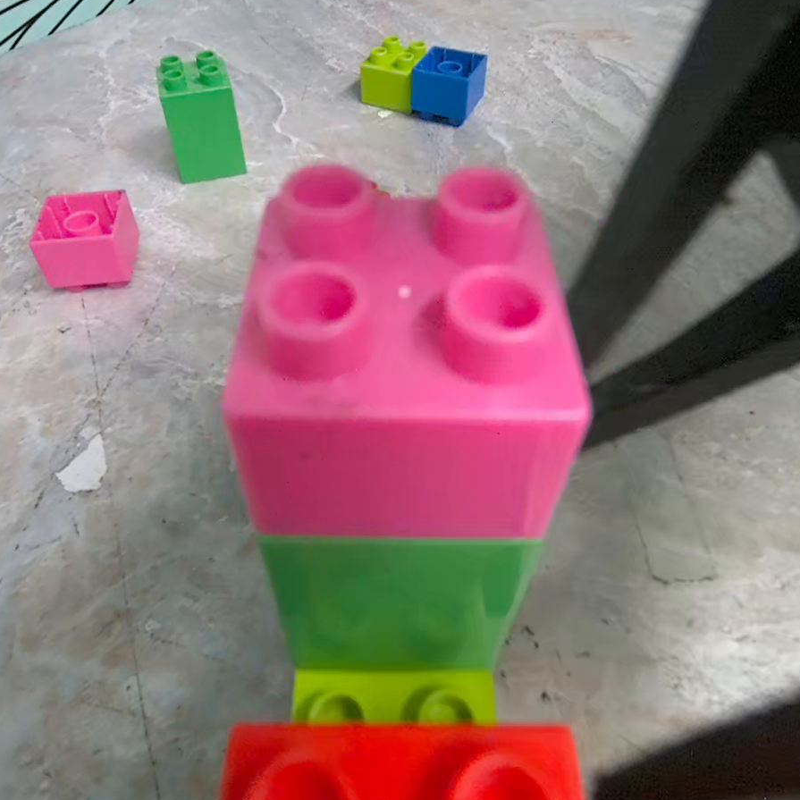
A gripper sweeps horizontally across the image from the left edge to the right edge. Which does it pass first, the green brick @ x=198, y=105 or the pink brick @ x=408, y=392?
The green brick.
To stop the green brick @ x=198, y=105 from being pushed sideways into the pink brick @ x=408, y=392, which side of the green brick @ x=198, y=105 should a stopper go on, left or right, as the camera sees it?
Right.
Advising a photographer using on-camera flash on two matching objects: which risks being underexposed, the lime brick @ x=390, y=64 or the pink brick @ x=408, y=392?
The lime brick.
